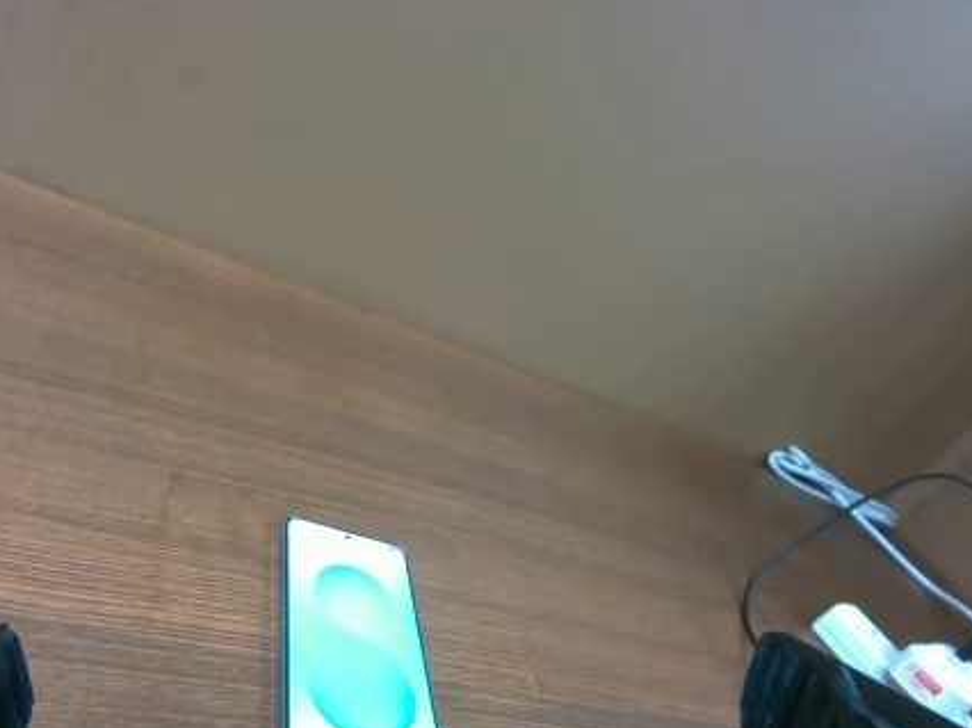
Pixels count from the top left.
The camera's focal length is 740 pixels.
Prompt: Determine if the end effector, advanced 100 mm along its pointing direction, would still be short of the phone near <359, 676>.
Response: Yes.

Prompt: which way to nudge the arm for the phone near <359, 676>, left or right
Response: left

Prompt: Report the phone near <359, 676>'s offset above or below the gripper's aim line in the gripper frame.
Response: 170 mm down.

